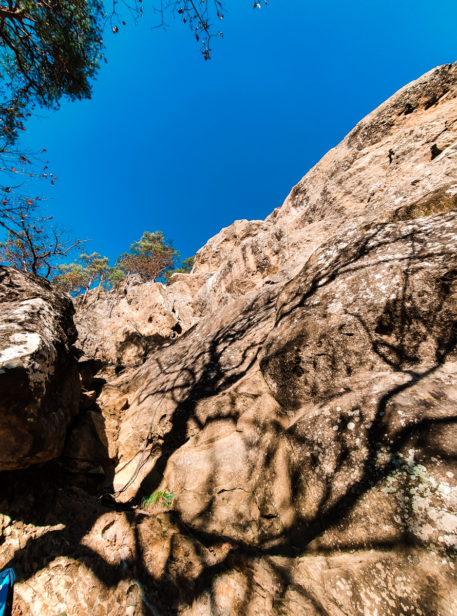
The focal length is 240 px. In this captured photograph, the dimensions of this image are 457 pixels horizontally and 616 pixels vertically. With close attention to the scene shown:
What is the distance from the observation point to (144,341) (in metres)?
11.6

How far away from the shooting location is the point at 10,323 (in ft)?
9.81

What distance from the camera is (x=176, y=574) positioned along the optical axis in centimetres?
222

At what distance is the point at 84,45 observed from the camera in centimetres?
639

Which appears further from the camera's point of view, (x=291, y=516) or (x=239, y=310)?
(x=239, y=310)

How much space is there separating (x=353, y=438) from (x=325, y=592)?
1.20m

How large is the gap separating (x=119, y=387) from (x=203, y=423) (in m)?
3.91

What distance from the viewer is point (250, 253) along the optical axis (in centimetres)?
1096

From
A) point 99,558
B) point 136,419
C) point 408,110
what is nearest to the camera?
point 99,558

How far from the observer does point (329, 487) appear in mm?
2400

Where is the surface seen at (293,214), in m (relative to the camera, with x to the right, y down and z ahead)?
(3.62, -5.19, 13.17)

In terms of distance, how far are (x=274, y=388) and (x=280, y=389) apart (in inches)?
4.3

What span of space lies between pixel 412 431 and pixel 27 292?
566cm

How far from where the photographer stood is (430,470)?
195cm

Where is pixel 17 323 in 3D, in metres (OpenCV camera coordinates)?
(-2.72, 0.20, 3.04)

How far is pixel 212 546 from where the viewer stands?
2631mm

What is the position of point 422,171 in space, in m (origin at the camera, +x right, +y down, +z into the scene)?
(5.20, -3.66, 6.34)

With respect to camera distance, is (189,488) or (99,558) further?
(189,488)

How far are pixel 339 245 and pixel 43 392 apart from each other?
5.00 m

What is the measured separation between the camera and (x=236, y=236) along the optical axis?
15.7m

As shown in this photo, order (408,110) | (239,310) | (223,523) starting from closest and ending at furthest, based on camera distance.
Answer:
(223,523) → (239,310) → (408,110)

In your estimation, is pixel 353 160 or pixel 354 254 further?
pixel 353 160

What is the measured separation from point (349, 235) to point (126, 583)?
5.37 metres
